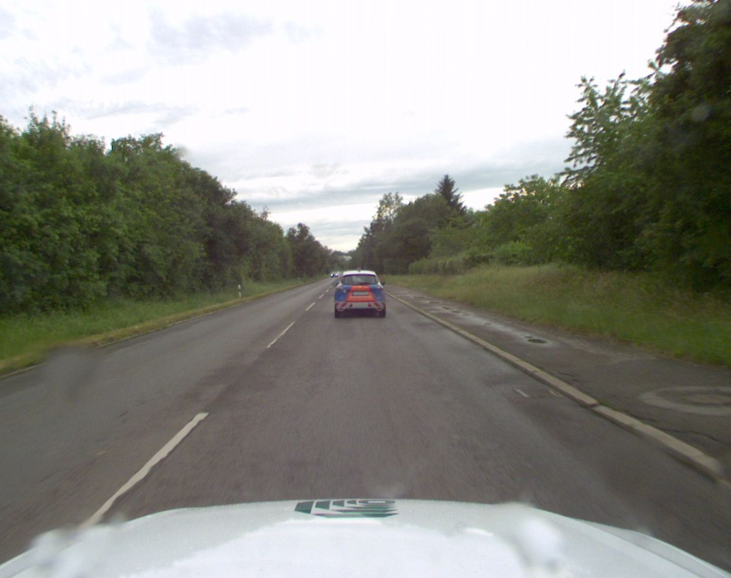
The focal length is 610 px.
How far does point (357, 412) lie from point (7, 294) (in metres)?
17.1

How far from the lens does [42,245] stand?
64.1 ft

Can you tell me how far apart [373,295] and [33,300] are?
11304 mm

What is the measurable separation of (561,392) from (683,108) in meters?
9.47

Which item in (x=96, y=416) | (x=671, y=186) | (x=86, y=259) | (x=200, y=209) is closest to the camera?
(x=96, y=416)

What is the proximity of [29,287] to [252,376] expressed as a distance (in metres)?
15.0

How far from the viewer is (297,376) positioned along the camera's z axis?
9.03 meters

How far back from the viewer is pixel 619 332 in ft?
37.9

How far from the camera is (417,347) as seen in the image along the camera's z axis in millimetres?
12389

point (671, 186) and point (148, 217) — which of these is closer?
point (671, 186)

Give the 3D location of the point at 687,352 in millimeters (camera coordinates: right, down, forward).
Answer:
(4567, 881, 9080)

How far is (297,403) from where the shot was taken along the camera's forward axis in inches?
284

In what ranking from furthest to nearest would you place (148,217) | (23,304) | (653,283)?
1. (148,217)
2. (23,304)
3. (653,283)

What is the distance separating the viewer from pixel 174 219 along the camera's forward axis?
104ft

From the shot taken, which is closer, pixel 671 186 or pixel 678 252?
pixel 671 186

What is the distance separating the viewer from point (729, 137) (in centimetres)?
1224

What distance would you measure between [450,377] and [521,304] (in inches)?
373

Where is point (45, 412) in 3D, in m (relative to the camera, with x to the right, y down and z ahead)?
(-3.84, 1.45, 7.19)

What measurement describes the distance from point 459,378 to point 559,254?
62.9 feet

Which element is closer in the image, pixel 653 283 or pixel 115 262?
pixel 653 283

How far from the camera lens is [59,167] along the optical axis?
21.3 metres

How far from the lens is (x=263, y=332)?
15.9 m

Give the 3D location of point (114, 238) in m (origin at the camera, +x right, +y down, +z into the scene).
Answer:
(-11.47, -2.25, 27.23)
